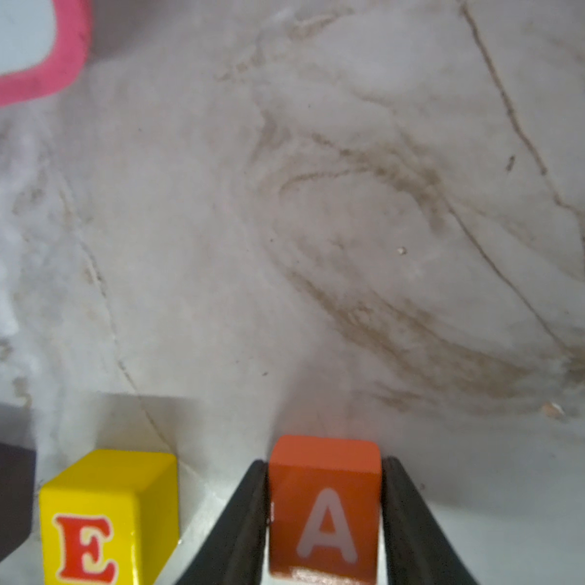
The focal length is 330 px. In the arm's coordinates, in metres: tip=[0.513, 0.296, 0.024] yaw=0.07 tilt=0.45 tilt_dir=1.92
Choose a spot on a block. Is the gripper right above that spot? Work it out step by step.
Block: pixel (323, 474)
Going straight down, the gripper lands at: (327, 478)
Gap right in the image ≈ 0.000 m
Gap up in the image ≈ 0.007 m
Image right, in the arm's axes = (cos(yaw), sin(yaw)) = (cos(0.07), sin(0.07)) = (0.998, 0.070)
Image up, in the arm's axes = (-sin(yaw), cos(yaw)) = (-0.070, 0.998)
Move = gap right · image right + gap up · image up = 0.000 · (0.998, 0.070) + 0.007 · (-0.070, 0.998) = (0.000, 0.007) m
Goal = tip + move = (0.513, 0.296) + (0.000, 0.007) = (0.513, 0.303) m
Distance to move = √(0.000² + 0.007²) = 0.007 m
Lined up (within 0.02 m)? 0.007 < 0.02, so yes
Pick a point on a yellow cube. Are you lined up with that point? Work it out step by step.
Yellow cube: pixel (109, 504)
Going straight down, the gripper lands at: (327, 478)
Gap right in the image ≈ -0.055 m
Gap up in the image ≈ -0.002 m
Image right, in the arm's axes = (cos(yaw), sin(yaw)) = (cos(0.07), sin(0.07)) = (0.998, 0.070)
Image up, in the arm's axes = (-sin(yaw), cos(yaw)) = (-0.070, 0.998)
Move = gap right · image right + gap up · image up = -0.055 · (0.998, 0.070) + (-0.002) · (-0.070, 0.998) = (-0.055, -0.006) m
Goal = tip + move = (0.513, 0.296) + (-0.055, -0.006) = (0.458, 0.290) m
Distance to move = √((-0.055)² + (-0.006)²) = 0.055 m
Lined up (within 0.02 m)? 0.055 ≥ 0.02, so no
